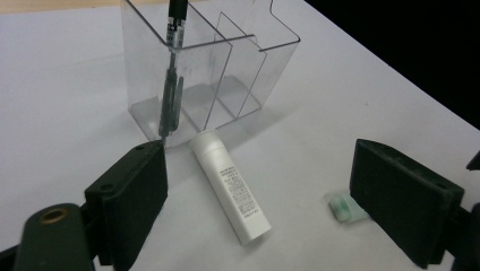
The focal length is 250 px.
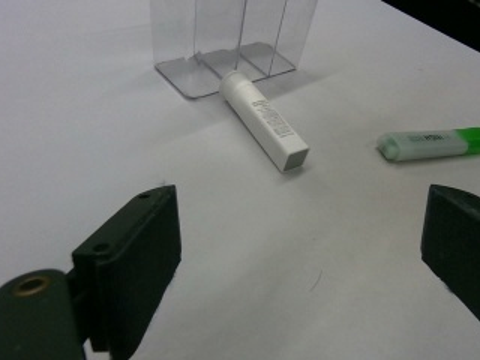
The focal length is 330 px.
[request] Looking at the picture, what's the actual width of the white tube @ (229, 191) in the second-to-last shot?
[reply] roughly 0.023 m
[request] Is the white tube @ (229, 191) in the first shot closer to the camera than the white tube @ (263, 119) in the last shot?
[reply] yes
